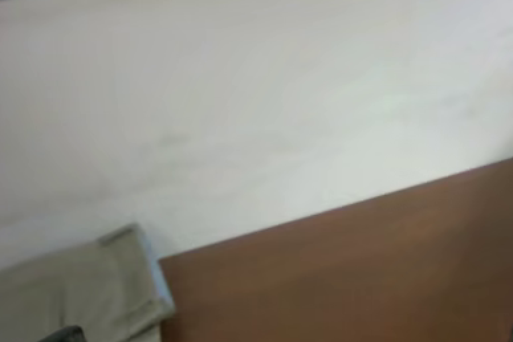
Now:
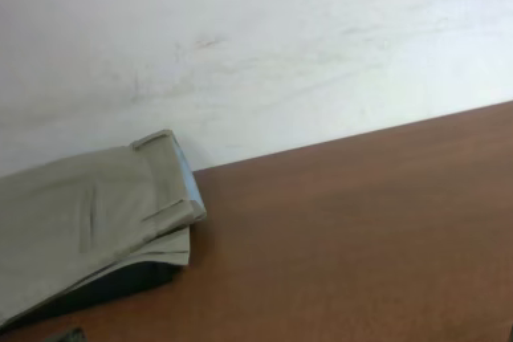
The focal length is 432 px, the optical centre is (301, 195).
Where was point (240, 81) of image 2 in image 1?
[202, 173]
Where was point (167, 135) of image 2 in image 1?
[133, 230]
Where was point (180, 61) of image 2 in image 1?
[145, 159]
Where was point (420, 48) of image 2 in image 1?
[365, 136]
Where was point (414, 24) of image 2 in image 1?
[358, 116]
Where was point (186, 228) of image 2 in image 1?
[156, 326]
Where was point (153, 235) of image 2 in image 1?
[125, 339]
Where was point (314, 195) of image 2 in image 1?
[277, 281]
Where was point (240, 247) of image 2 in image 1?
[209, 340]
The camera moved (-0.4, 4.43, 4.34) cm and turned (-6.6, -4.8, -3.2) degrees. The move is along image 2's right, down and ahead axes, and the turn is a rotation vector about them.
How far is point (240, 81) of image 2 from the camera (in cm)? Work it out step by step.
Same point in image 1: (202, 173)
Lens distortion: small
With the camera's turn undone = (202, 173) rotated by (6.6, 4.8, 3.2) degrees = (241, 119)
Shift in y = 119 - 81 = 38 px
Pixels from centre = 119 - 195 = -76 px
Depth = (focal length * move down - pixels from centre * move ahead) / shift = (432 * 4.43 - (-76) * 4.34) / 38 = (1913.76 - (-329.84)) / 38 = 2243.6 / 38 = 59.0 cm
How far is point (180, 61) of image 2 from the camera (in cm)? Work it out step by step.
Same point in image 1: (145, 159)
Lens distortion: small
With the camera's turn undone = (145, 159) rotated by (6.6, 4.8, 3.2) degrees = (186, 102)
Shift in y = 102 - 61 = 41 px
Pixels from centre = 102 - 195 = -93 px
Depth = (focal length * move down - pixels from centre * move ahead) / shift = (432 * 4.43 - (-93) * 4.34) / 41 = (1913.76 - (-403.62)) / 41 = 2317.38 / 41 = 56.5 cm
